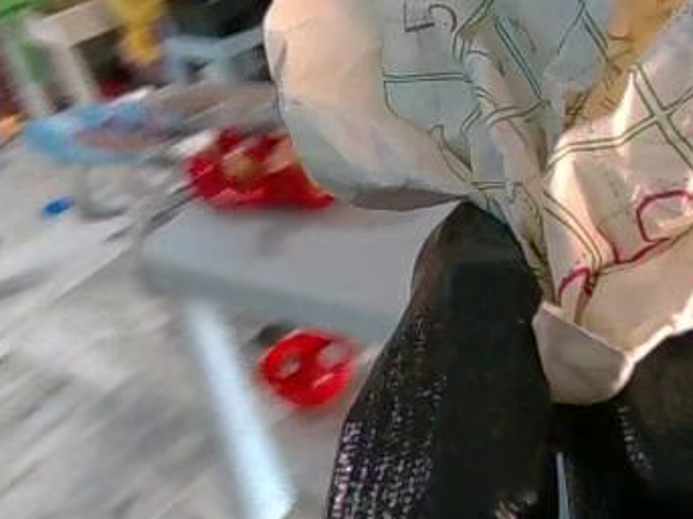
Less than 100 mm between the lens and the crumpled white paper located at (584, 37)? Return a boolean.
true
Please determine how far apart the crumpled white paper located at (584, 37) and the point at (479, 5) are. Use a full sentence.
The distance from the crumpled white paper located at (584, 37) to the point at (479, 5) is 22 mm.
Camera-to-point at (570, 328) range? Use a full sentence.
Relative to the camera, the point at (570, 328) sits at a depth of 61 mm.
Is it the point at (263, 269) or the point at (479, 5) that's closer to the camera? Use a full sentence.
The nearer to the camera, of the point at (263, 269) and the point at (479, 5), is the point at (479, 5).
